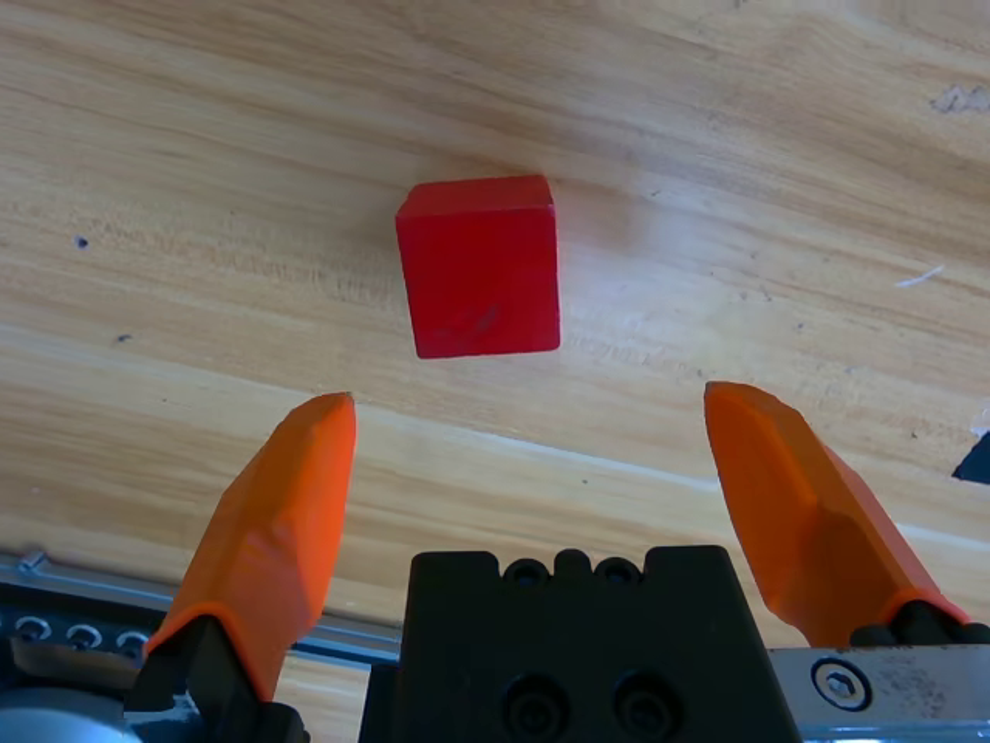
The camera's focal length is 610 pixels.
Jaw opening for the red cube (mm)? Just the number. 39
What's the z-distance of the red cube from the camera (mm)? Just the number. 155
